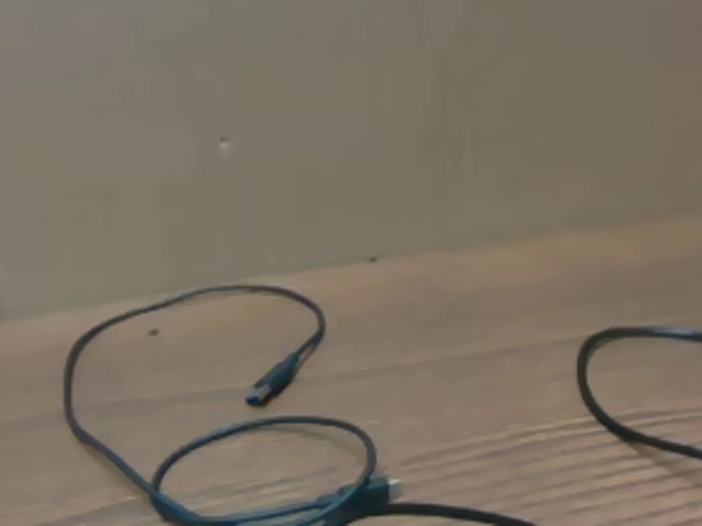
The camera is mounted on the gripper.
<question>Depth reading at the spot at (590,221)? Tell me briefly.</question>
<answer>66.5 centimetres, roughly.</answer>
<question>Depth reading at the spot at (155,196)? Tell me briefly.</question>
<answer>60.4 centimetres, roughly.</answer>
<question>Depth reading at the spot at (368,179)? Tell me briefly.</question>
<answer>62.4 centimetres, roughly.</answer>
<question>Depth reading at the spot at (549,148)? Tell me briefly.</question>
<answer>63.7 centimetres, roughly.</answer>
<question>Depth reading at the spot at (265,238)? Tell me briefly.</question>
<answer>62.9 centimetres, roughly.</answer>
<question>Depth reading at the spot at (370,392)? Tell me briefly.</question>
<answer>46.6 centimetres, roughly.</answer>
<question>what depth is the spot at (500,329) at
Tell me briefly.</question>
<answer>Approximately 51.8 centimetres.</answer>
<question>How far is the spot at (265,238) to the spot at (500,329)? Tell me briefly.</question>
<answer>Looks like 20.7 centimetres.</answer>
